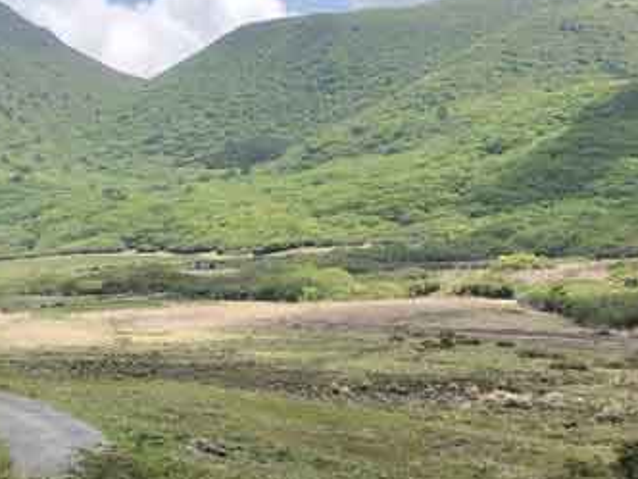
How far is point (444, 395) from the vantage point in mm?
51691

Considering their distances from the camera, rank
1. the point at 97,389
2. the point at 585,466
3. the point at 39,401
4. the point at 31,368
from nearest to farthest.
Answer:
the point at 585,466 → the point at 39,401 → the point at 97,389 → the point at 31,368

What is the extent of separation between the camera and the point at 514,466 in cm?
3048

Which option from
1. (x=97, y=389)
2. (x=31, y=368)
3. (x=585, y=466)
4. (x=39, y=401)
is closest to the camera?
(x=585, y=466)

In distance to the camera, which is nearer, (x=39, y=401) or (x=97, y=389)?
(x=39, y=401)

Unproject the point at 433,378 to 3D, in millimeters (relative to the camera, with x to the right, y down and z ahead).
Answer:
(6077, 7455, 57777)

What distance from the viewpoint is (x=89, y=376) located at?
52.6 meters

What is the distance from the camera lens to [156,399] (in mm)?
40712

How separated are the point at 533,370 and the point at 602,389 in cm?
788

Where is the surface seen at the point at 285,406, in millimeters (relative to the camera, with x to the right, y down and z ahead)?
(-1335, 6607, 42015)

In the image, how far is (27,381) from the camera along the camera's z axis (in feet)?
148

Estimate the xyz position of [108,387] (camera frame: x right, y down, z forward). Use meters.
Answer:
(-8.92, 6.27, 44.67)

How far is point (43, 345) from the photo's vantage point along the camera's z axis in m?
75.3

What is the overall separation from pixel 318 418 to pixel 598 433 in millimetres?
10102

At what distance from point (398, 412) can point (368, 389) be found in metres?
9.17

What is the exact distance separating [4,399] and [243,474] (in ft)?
50.0

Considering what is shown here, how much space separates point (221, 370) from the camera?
59.0m

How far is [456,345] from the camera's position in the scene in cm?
7572

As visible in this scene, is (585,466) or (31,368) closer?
(585,466)

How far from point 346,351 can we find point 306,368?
37.5 ft

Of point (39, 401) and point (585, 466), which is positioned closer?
point (585, 466)

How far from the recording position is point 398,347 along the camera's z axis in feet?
246

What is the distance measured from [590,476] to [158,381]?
32.9 m
